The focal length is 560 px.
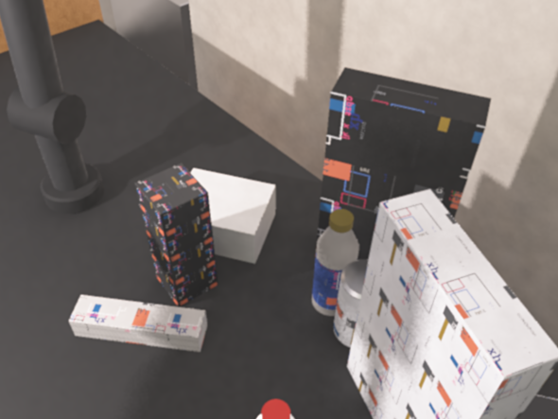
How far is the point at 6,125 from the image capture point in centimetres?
111.9

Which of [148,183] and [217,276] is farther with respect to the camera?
[217,276]

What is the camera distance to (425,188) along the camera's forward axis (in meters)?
0.717

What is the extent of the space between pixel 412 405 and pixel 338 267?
210mm

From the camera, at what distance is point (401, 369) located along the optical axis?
1.920 ft

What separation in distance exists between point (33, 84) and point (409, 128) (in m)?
0.525

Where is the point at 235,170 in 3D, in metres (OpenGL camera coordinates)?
(-0.079, 0.071, -1.035)

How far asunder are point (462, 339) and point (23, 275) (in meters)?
0.674

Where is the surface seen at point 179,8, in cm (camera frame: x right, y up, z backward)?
(-40.6, 82.1, -229.7)

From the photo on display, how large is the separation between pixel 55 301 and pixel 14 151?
0.378 m

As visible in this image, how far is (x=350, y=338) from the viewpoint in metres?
0.760

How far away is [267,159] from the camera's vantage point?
41.66 inches

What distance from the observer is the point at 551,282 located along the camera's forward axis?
1100mm

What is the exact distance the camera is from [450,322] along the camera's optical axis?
1.520 ft

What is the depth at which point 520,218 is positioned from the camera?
42.63 inches

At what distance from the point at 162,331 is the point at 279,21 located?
0.869 metres

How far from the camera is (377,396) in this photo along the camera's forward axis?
67.4 centimetres

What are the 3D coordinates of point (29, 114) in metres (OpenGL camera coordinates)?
(-0.364, 0.138, -0.827)

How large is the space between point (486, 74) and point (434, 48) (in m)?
0.113
